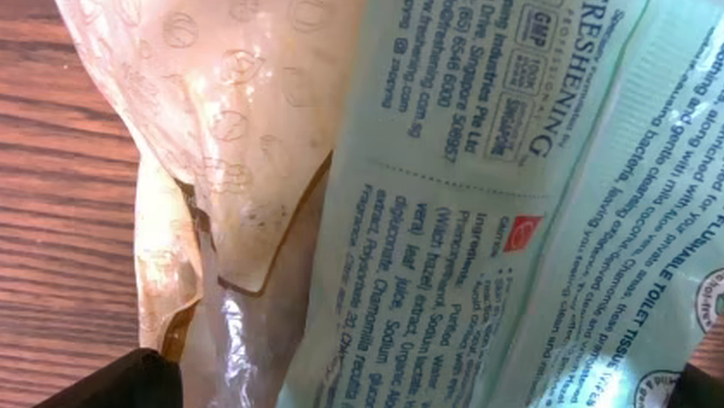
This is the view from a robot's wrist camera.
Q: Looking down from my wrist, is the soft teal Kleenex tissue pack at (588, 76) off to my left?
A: No
